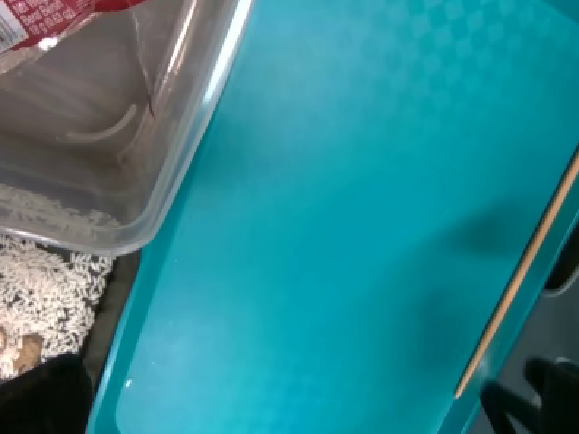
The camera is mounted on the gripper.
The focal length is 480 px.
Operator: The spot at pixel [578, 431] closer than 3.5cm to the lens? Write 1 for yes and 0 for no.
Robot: 0
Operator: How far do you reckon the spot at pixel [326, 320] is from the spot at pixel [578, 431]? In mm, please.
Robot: roughly 268mm
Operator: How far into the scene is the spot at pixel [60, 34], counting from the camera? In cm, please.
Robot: roughly 22.2cm
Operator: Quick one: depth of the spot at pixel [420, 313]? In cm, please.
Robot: roughly 36.6cm
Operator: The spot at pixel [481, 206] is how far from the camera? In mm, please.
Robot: roughly 348mm
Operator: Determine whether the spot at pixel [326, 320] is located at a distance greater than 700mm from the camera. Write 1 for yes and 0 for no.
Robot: 0
